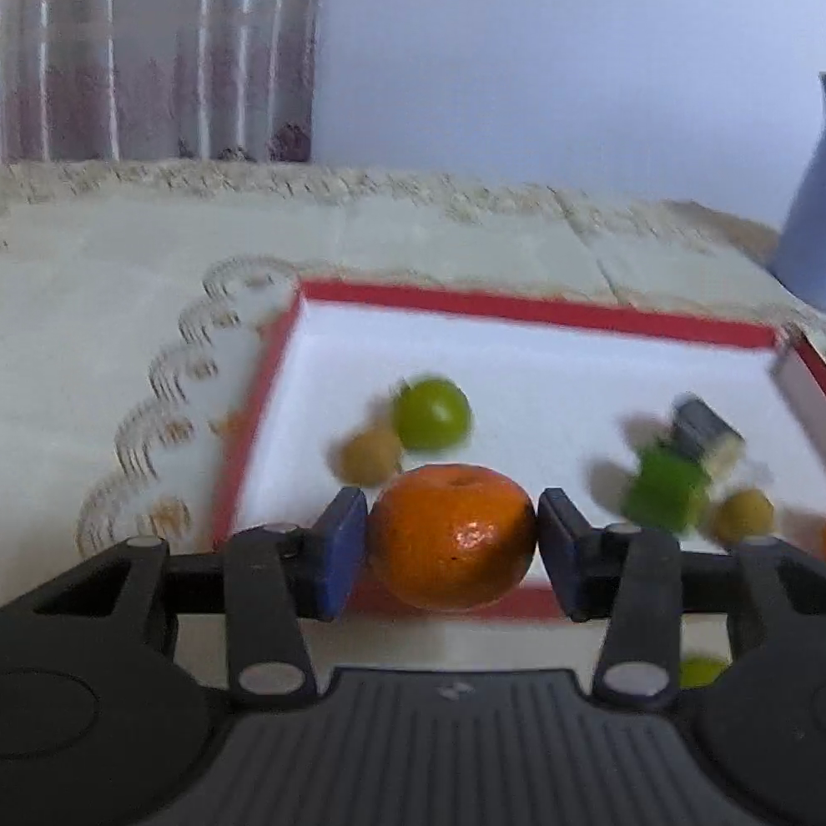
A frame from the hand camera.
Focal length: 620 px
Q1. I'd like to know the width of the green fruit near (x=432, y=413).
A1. 3.5 centimetres

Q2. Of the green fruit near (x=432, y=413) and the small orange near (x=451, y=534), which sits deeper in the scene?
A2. The green fruit

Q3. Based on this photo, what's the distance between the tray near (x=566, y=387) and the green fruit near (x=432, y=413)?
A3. 10.3 centimetres

